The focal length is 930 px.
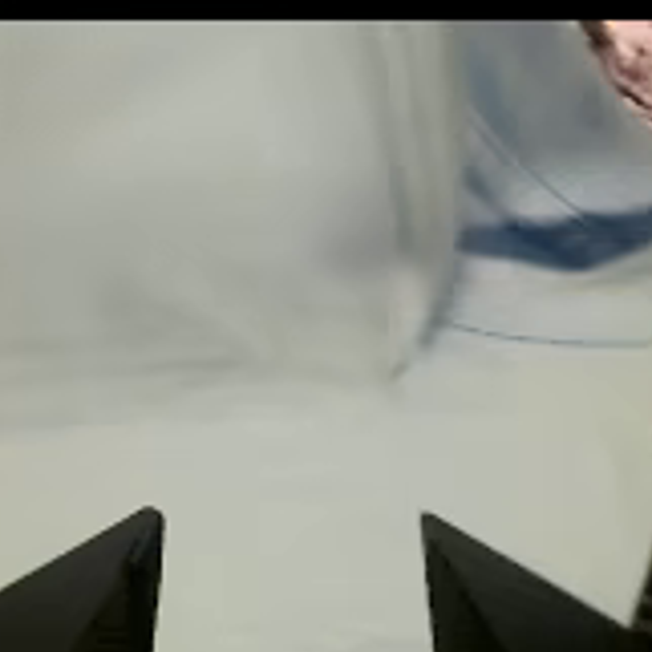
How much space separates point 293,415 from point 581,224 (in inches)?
3.96

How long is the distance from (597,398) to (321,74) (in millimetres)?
113

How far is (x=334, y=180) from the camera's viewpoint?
0.744 ft

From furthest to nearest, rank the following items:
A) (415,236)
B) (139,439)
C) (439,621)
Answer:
(139,439) > (415,236) > (439,621)

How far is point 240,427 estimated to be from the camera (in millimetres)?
284

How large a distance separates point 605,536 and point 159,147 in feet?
0.571

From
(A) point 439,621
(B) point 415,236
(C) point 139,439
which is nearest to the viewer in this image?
(A) point 439,621

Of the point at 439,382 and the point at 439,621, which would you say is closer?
the point at 439,621

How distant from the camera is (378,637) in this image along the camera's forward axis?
0.337 metres

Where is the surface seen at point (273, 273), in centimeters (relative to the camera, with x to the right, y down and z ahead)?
(-1.4, -1.4, 24.7)

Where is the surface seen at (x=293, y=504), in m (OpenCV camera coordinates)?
(-0.010, 0.058, 0.302)

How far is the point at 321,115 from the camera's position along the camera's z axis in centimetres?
21.7

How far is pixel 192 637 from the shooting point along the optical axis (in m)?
0.359

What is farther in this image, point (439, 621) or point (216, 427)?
point (216, 427)

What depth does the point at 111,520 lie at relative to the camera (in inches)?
12.67

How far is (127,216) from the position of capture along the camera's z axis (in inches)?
9.57

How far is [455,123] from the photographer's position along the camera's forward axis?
21.3 cm

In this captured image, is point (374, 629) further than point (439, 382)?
Yes

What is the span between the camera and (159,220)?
242 millimetres

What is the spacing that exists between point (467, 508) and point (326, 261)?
97 mm

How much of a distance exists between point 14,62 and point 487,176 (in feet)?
0.371

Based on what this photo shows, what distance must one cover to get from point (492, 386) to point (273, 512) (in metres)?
0.091

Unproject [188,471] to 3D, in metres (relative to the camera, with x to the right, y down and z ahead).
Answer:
(-0.045, 0.047, 0.300)
